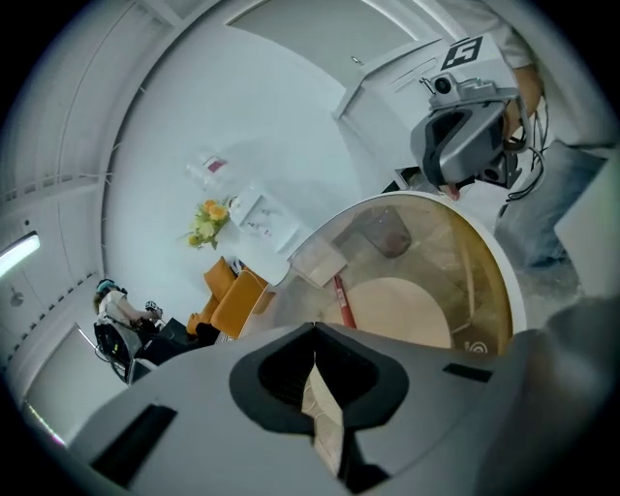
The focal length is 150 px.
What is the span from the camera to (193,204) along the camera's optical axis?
106.2cm

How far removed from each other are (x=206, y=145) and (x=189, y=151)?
0.353 m

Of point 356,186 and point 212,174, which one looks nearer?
point 212,174

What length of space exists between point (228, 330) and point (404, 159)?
1.520 metres

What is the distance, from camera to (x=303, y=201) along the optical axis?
112.5 cm

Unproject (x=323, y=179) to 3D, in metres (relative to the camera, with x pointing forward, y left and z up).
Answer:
(1.062, -0.082, 0.542)

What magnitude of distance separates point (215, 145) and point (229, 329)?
4.389ft

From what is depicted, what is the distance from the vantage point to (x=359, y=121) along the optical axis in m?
0.754

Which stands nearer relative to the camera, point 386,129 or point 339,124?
point 386,129

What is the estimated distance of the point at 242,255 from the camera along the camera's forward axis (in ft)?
1.350

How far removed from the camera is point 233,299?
2.931 feet

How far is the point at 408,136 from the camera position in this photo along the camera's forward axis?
0.567 m

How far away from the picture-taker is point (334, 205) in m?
1.150

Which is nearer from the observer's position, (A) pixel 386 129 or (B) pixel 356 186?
(A) pixel 386 129

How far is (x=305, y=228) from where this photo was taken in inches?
35.48

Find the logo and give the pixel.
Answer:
(474,346)

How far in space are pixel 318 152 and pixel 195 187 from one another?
1.066 meters

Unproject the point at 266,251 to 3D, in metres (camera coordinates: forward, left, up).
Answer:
(0.446, 0.142, -0.005)
